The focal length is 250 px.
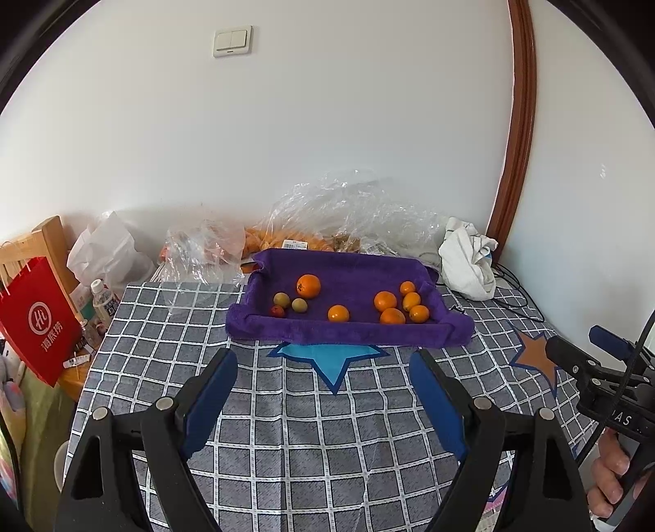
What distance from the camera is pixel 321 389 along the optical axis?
305mm

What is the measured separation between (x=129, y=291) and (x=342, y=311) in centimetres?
41.6

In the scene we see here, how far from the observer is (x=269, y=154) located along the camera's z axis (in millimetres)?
523

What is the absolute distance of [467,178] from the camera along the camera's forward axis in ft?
1.949

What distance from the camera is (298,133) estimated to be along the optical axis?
0.503 meters

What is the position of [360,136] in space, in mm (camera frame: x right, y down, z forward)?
(87, -352, 519)

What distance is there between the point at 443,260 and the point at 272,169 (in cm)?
45.7

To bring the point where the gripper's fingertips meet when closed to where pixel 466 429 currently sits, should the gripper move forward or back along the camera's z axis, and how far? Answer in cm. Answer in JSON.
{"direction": "back", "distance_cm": 6.9}

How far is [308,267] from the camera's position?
0.515m

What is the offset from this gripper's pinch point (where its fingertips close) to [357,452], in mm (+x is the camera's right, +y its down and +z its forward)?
(39, 156, 109)

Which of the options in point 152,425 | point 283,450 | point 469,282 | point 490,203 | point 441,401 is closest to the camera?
point 152,425

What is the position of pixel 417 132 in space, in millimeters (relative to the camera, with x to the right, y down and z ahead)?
(237, -382, 519)

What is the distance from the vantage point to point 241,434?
0.790 feet

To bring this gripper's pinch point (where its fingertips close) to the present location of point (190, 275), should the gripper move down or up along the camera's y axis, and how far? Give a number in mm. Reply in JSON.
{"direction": "up", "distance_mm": 52}

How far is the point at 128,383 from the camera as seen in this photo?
25.6 cm

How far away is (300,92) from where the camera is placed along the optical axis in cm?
44.5

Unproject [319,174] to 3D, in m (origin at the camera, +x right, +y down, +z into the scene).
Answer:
(-0.010, -0.263, 0.565)

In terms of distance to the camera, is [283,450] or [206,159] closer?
[283,450]

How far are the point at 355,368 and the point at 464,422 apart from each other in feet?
0.946

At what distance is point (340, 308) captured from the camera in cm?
39.5

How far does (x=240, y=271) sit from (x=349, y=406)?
290 mm

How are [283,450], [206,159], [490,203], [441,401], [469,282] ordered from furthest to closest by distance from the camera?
[490,203] > [206,159] > [469,282] > [283,450] > [441,401]

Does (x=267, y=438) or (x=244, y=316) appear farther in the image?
(x=244, y=316)

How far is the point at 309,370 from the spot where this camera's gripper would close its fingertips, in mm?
220

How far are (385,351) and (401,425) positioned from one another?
125 millimetres

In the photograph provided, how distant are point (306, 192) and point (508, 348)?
1.723ft

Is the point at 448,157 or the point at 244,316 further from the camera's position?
the point at 448,157
